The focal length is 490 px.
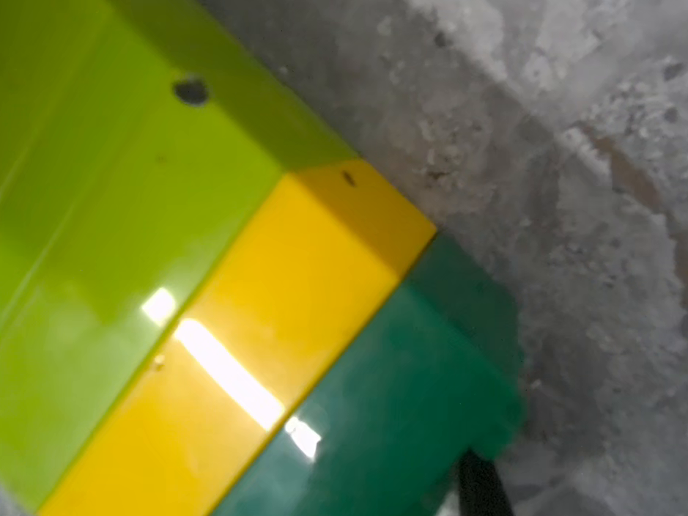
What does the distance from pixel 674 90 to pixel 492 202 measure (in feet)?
0.113

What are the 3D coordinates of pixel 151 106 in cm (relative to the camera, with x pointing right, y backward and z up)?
(-2.4, -6.9, 1.9)

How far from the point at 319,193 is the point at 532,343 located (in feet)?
0.158

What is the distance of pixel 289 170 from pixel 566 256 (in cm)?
4.9

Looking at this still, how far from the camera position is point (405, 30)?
0.265ft

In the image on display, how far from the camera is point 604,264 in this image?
0.079m

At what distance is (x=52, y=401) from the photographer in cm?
8.4

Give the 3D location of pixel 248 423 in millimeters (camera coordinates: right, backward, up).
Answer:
(-12, -73, -20)

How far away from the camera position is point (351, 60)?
85mm

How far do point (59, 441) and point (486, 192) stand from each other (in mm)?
73

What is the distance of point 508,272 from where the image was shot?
0.085 m

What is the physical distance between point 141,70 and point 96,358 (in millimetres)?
38

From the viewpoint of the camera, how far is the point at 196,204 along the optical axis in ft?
0.226

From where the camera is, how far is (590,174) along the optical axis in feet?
0.248

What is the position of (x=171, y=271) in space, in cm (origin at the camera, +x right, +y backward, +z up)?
(-2.2, -7.2, -0.1)

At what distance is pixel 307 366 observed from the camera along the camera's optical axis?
6.9cm

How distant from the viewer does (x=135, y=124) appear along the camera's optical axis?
7.0 centimetres

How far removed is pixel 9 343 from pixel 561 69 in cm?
9.1
